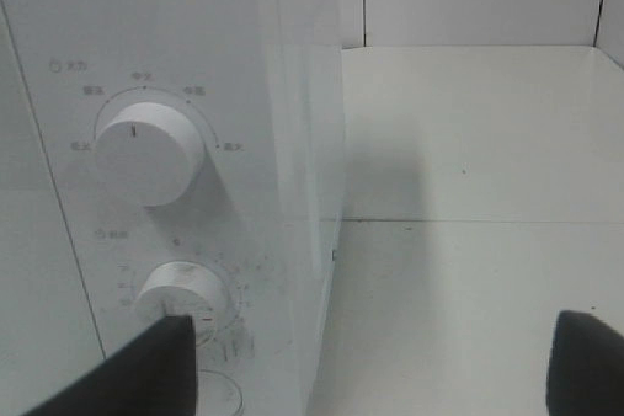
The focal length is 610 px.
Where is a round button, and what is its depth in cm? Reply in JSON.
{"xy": [149, 150], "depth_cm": 23.0}
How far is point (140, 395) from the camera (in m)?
0.093
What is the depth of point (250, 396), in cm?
30.9
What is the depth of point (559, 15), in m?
1.052
